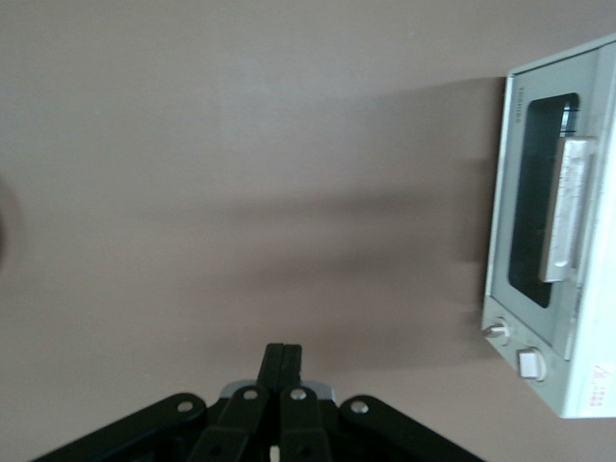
(1) Measure the bar handle at x=565, y=208 for me, longest side.
Solution: 13.5 cm
(2) Please tell me the depth of the bar handle at x=565, y=208 as seen from the camera.
Solution: 33.3 cm
